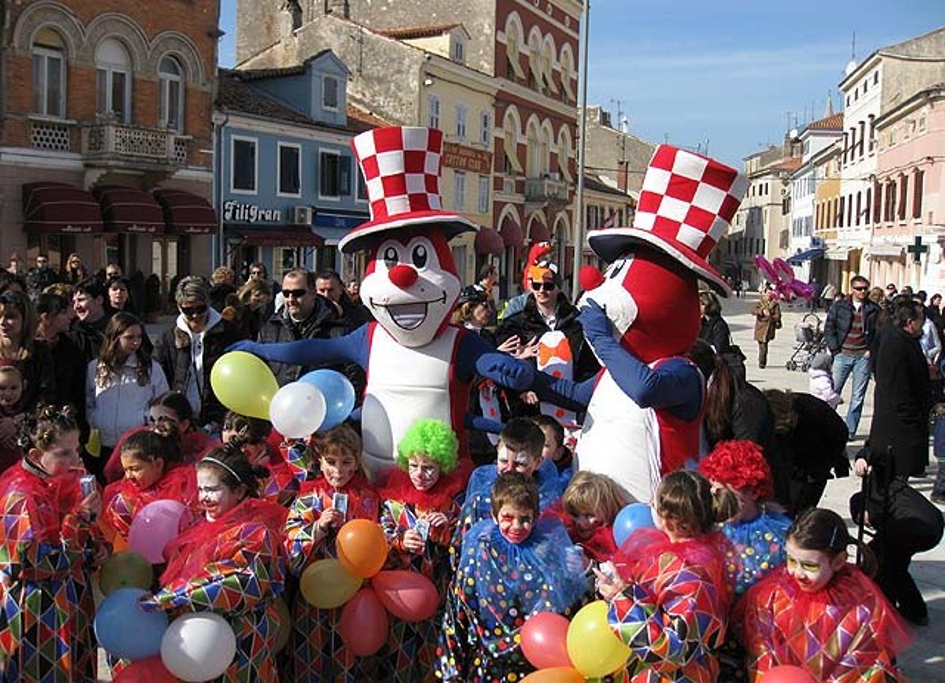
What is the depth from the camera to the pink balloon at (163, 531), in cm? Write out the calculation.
Edges: (179, 501), (142, 557)
True size across the line of sight ≈ 25.0 cm
Apparent size = √((179 - 142)² + (557 - 501)²) = 67 px
Focal length ≈ 970 px
Distance = focal length · true size / apparent size = 970 · 25.0 / 67 = 361.9 cm
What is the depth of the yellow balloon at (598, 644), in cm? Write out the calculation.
Edges: (579, 609), (611, 674)
True size across the line of sight ≈ 21.9 cm
Apparent size = √((611 - 579)² + (674 - 609)²) = 72 px
Distance = focal length · true size / apparent size = 970 · 21.9 / 72 = 295.0 cm
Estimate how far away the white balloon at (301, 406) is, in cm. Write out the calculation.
Edges: (268, 409), (326, 409)
True size across the line of sight ≈ 24.1 cm
Apparent size = 326 - 268 = 58 px
Distance = focal length · true size / apparent size = 970 · 24.1 / 58 = 403.1 cm
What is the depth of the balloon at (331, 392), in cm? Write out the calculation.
Edges: (319, 369), (341, 424)
True size across the line of sight ≈ 26.3 cm
Apparent size = √((341 - 319)² + (424 - 369)²) = 59 px
Distance = focal length · true size / apparent size = 970 · 26.3 / 59 = 432.4 cm
